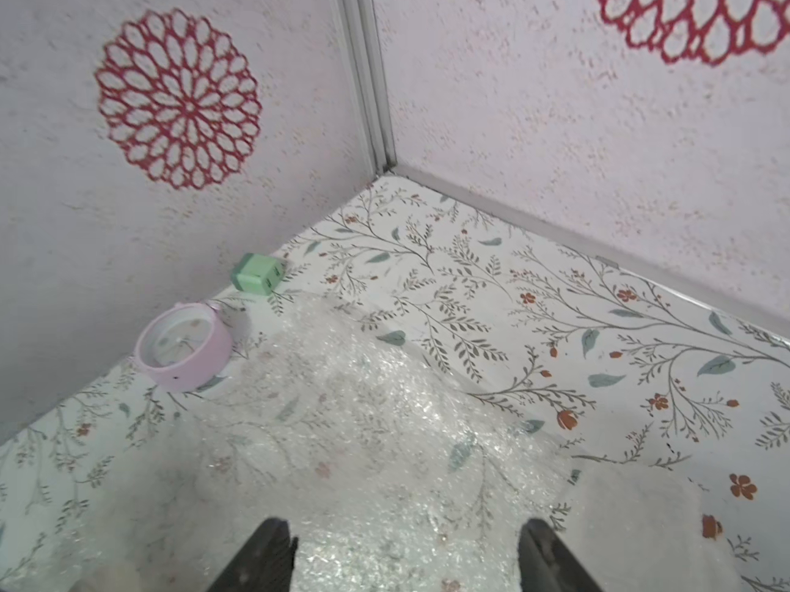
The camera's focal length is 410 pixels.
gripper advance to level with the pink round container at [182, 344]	0.30m.
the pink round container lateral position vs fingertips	0.23m left.
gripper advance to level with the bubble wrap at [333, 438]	0.21m.
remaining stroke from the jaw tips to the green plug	0.38m.
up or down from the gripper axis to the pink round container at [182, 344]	Down.
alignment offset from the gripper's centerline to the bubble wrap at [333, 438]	0.06m left, 0.16m down.
